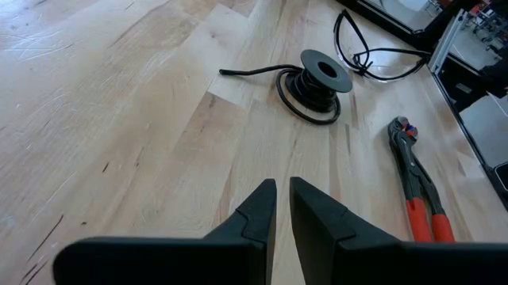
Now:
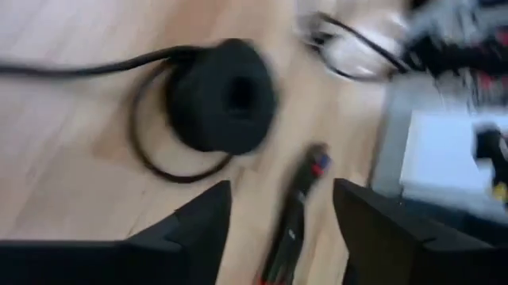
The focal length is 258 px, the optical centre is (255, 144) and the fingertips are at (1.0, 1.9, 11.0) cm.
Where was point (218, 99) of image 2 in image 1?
[315, 67]
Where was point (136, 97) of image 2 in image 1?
[278, 81]
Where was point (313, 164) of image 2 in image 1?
[401, 126]
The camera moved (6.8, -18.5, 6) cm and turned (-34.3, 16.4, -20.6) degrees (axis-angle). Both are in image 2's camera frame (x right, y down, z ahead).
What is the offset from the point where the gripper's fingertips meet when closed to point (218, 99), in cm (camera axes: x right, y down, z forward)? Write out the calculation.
Same point in image 1: (315, 67)
Lens distortion: small
Corrected for the turn = (315, 67) rotated by (34.3, -16.4, 20.6) degrees = (317, -127)
Disparity in y = -127 − 99 = -226 px
Pixels from centre = -127 − 144 = -271 px
Depth = (focal length × move down − pixels from centre × move ahead) ÷ disparity = (258 × (-18.5) − (-271) × 6) ÷ (-226) = (-4773 − (-1626)) ÷ (-226) = -3147 ÷ (-226) = 13.9 cm
Right of the camera = (x − centre x) × depth ÷ focal length = (218 − 255) × 13.9 ÷ 258 = -2.0 cm
Down from the camera = (y − centre y) × depth ÷ focal length = (99 − 144) × 13.9 ÷ 258 = -2.4 cm
Offset = (right, down, depth) − fingertips = (-2.0, -2.4, 13.9) − (1.0, 1.9, 11.0) = (-3.0, -4.3, 2.9) cm
Between the fingers? no
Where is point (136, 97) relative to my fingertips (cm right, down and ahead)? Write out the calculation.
Same point in image 1: (278, 81)
Lens distortion: small
Corrected for the turn = (278, 81) rotated by (34.3, -16.4, 20.6) degrees = (263, -135)
Disparity in y = -135 − 97 = -232 px
Pixels from centre = -135 − 144 = -279 px
Depth = (focal length × move down − pixels from centre × move ahead) ÷ disparity = (258 × (-18.5) − (-279) × 6) ÷ (-232) = (-4773 − (-1674)) ÷ (-232) = -3099 ÷ (-232) = 13.4 cm
Right of the camera = (x − centre x) × depth ÷ focal length = (136 − 255) × 13.4 ÷ 258 = -6.2 cm
Down from the camera = (y − centre y) × depth ÷ focal length = (97 − 144) × 13.4 ÷ 258 = -2.4 cm
Offset = (right, down, depth) − fingertips = (-6.2, -2.4, 13.4) − (1.0, 1.9, 11.0) = (-7.2, -4.3, 2.4) cm
Between the fingers? no
